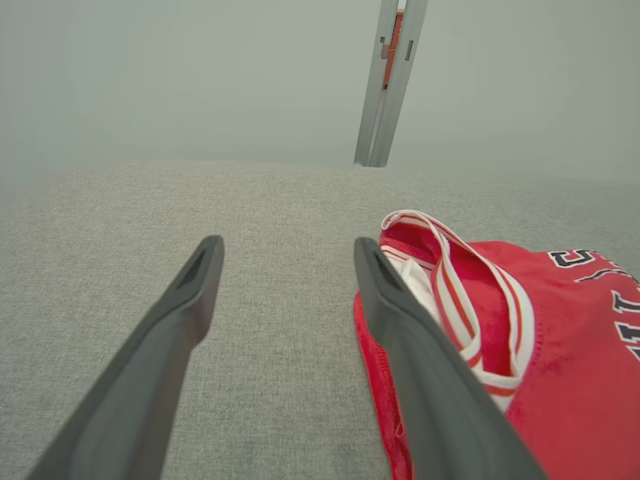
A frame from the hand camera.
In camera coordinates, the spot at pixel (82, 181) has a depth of 34.9 centimetres.
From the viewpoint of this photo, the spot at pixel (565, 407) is 17.0 centimetres away.
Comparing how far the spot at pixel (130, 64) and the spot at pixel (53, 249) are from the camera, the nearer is the spot at pixel (53, 249).
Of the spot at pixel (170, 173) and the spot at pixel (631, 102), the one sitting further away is the spot at pixel (631, 102).
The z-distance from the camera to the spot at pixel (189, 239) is 27.4 centimetres.
